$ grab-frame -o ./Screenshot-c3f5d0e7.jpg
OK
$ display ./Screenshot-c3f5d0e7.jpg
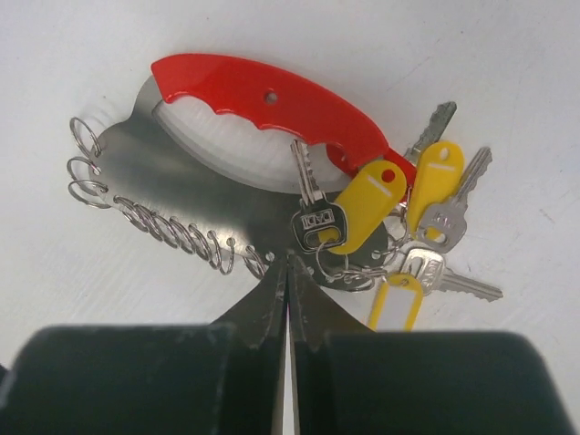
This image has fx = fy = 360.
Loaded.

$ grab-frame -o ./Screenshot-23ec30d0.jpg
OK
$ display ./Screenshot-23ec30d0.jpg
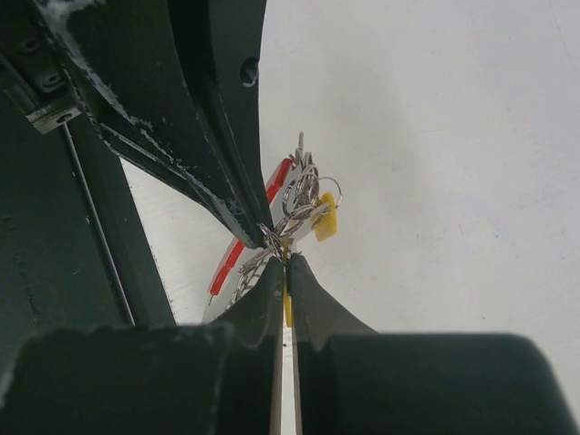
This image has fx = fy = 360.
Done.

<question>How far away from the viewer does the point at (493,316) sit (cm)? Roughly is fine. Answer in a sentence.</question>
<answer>Measured from the camera, the point at (493,316) is 33 cm away.</answer>
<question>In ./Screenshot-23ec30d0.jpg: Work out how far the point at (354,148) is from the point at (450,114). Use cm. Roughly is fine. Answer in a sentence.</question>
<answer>The vector from the point at (354,148) to the point at (450,114) has a length of 10 cm.</answer>
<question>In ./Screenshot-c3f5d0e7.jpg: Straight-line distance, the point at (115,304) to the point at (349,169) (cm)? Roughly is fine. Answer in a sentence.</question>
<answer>A string stretched from the point at (115,304) to the point at (349,169) would measure 15 cm.</answer>
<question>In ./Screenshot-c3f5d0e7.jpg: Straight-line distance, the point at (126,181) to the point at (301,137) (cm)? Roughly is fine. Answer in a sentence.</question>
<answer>The direct distance between the point at (126,181) and the point at (301,137) works out to 9 cm.</answer>
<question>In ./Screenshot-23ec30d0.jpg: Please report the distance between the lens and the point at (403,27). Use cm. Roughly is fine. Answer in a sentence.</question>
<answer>The distance from the camera to the point at (403,27) comes out to 34 cm.</answer>
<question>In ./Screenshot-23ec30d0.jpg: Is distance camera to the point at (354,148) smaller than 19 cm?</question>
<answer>No.</answer>
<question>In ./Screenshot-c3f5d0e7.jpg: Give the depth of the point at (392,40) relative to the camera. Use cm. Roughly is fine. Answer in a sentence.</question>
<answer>The z-distance from the camera to the point at (392,40) is 16 cm.</answer>
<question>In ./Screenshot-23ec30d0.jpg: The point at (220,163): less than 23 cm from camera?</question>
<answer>Yes.</answer>
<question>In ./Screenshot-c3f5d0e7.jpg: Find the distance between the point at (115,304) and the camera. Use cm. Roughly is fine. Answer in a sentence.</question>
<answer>The depth of the point at (115,304) is 20 cm.</answer>
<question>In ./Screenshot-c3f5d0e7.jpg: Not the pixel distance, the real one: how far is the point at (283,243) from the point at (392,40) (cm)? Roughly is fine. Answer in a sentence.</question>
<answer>The straight-line distance between the point at (283,243) and the point at (392,40) is 11 cm.</answer>
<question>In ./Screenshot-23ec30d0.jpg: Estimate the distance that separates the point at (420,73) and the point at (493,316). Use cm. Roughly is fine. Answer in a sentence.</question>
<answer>The point at (420,73) and the point at (493,316) sit about 24 cm from each other.</answer>
